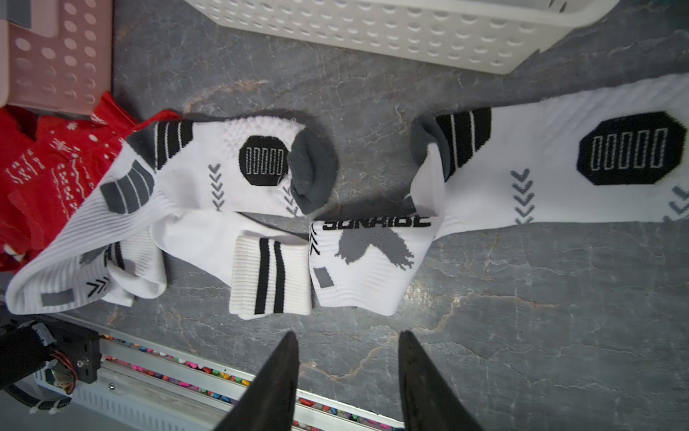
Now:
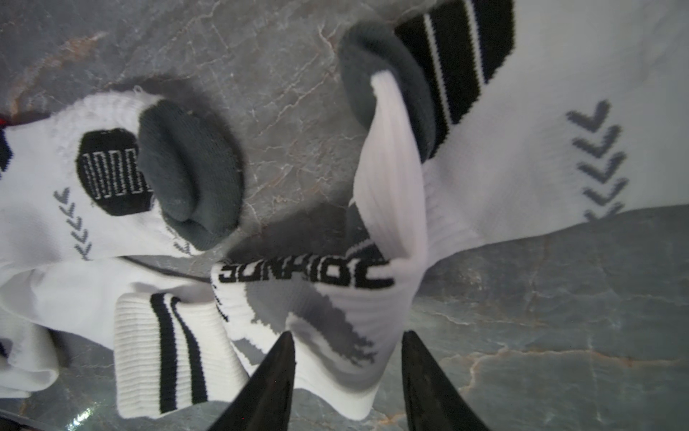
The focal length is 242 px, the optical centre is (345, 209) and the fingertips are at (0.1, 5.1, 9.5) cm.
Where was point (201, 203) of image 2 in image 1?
[313, 186]
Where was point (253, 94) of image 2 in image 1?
[351, 132]
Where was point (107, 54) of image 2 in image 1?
[265, 92]
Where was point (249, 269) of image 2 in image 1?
[345, 223]
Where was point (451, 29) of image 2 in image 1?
[463, 125]
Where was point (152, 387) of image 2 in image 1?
[251, 296]
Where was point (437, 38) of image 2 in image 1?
[455, 127]
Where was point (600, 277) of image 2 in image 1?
[523, 256]
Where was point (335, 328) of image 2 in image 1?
[396, 249]
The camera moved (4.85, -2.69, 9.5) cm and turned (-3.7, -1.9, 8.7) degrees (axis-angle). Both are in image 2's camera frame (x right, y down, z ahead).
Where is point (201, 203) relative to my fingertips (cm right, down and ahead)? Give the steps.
Match in image 1: (313, 186)
Lens distortion: small
Corrected for the turn = (313, 186) rotated by (3.7, 1.9, -8.7) degrees = (317, 175)
Disparity in x = 317 - 201 = 116 px
Pixels from centre = 317 - 345 = -28 px
Depth = (focal length * move right - pixels from centre * move ahead) / disparity = (242 * 4.85 - (-28) * 9.5) / 116 = (1173.7 - (-266)) / 116 = 1439.7 / 116 = 12.4 cm
Right of the camera = (x - centre x) * depth / focal length = (201 - 345) * 12.4 / 242 = -7.4 cm
Down from the camera = (y - centre y) * depth / focal length = (203 - 209) * 12.4 / 242 = -0.3 cm
Offset = (right, down, depth) - fingertips = (-7.4, -0.3, 12.4) - (0.1, 5.1, 9.5) = (-7.5, -5.4, 2.9) cm
Between the fingers? no
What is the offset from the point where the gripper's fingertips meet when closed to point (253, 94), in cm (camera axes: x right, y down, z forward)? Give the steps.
Match in image 1: (351, 132)
Lens distortion: small
Corrected for the turn = (351, 132) rotated by (3.7, 1.9, -8.7) degrees = (346, 114)
Disparity in x = 346 - 253 = 93 px
Pixels from centre = 346 - 345 = 1 px
Depth = (focal length * move right - pixels from centre * move ahead) / disparity = (242 * 4.85 - 1 * 9.5) / 93 = (1173.7 - 9.5) / 93 = 1164.2 / 93 = 12.5 cm
Right of the camera ~ -4.8 cm
Down from the camera ~ -5.6 cm
Offset = (right, down, depth) - fingertips = (-4.8, -5.6, 12.5) - (0.1, 5.1, 9.5) = (-4.9, -10.7, 3.0) cm
Between the fingers? no
